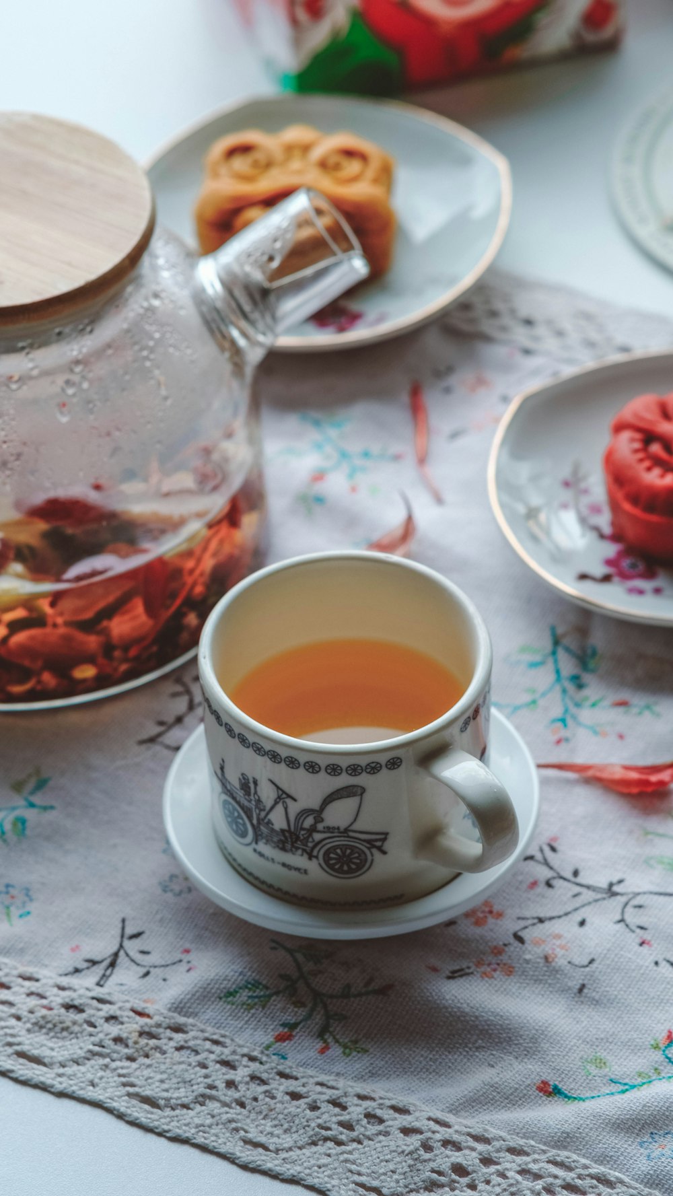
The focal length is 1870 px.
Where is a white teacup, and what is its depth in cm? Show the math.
Position in the image: (357, 785)
Edge pixels: (313, 555), (385, 903)
Apparent size = sqrt((385 - 313)**2 + (903 - 555)**2) = 355 px
Real size ~ 10.3 cm
Distance from the camera = focal length * real size / apparent size = 1870 * 10.3 / 355 = 54.3 cm
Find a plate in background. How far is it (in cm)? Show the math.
Position in the image: (422, 202)
Edge pixels: (160, 149), (501, 241)
Apparent size = sqrt((501 - 160)**2 + (241 - 149)**2) = 353 px
Real size ~ 15.3 cm
Distance from the camera = focal length * real size / apparent size = 1870 * 15.3 / 353 = 81.1 cm
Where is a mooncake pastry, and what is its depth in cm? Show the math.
Position in the image: (288, 170)
Edge pixels: (207, 177), (389, 192)
Apparent size = sqrt((389 - 207)**2 + (192 - 177)**2) = 183 px
Real size ~ 7.5 cm
Distance from the camera = focal length * real size / apparent size = 1870 * 7.5 / 183 = 76.6 cm
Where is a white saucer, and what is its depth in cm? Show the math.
Position in the image: (332, 922)
Edge pixels: (178, 857), (526, 847)
Apparent size = sqrt((526 - 178)**2 + (857 - 847)**2) = 348 px
Real size ~ 10.6 cm
Distance from the camera = focal length * real size / apparent size = 1870 * 10.6 / 348 = 57.0 cm
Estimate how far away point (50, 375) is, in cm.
59.5
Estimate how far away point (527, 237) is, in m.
0.826
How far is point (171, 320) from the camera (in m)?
0.628
